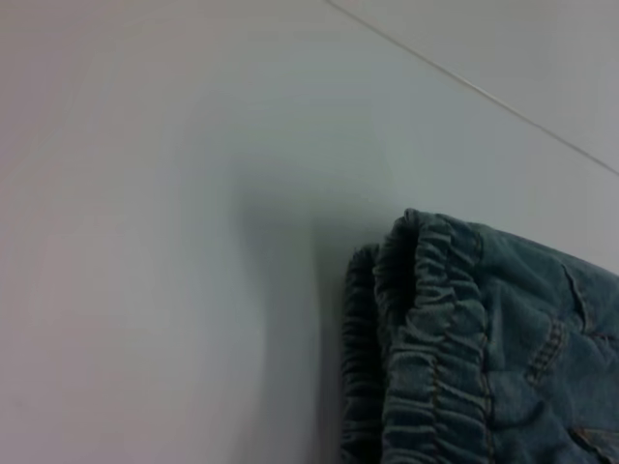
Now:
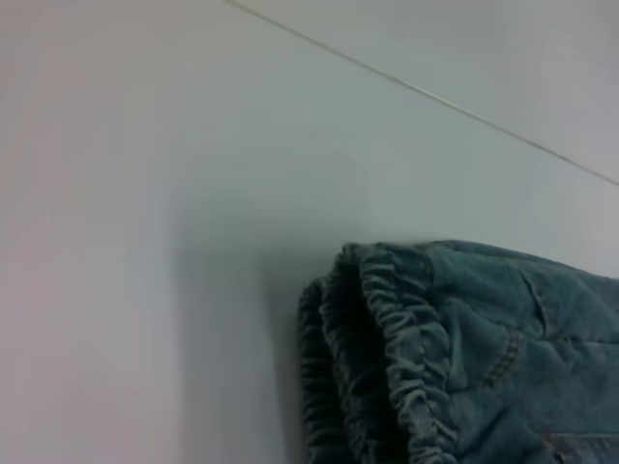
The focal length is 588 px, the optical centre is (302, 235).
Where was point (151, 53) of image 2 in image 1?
[219, 14]
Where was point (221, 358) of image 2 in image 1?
[272, 309]
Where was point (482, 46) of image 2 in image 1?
[531, 41]
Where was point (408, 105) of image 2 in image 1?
[458, 90]
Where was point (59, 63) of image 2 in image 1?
[135, 14]
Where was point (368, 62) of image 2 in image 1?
[421, 44]
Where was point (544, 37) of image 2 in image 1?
[591, 39]
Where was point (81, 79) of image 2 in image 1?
[155, 32]
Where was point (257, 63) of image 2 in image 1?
[317, 34]
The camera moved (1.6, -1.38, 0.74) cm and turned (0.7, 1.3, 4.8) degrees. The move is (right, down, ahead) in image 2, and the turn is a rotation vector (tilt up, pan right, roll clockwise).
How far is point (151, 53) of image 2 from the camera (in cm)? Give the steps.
Match in image 1: (219, 14)
Lens distortion: small
Without the rotation = (219, 14) rotated by (-0.7, -1.3, -4.8) degrees = (188, 30)
Shift in x = 188 - 151 = 37 px
Pixels from centre = 188 - 302 = -114 px
Depth = (focal length * move right - pixels from centre * move ahead) / shift = (588 * 1.6 - (-114) * 0.74) / 37 = (940.8 - (-84.36)) / 37 = 1025.16 / 37 = 27.7 cm
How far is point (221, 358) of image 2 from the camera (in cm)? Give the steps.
Match in image 1: (272, 309)
Lens distortion: small
Without the rotation = (272, 309) rotated by (-0.7, -1.3, -4.8) degrees = (265, 319)
Shift in x = 265 - 221 = 44 px
Pixels from centre = 265 - 302 = -37 px
Depth = (focal length * move right - pixels from centre * move ahead) / shift = (588 * 1.6 - (-37) * 0.74) / 44 = (940.8 - (-27.38)) / 44 = 968.18 / 44 = 22.0 cm
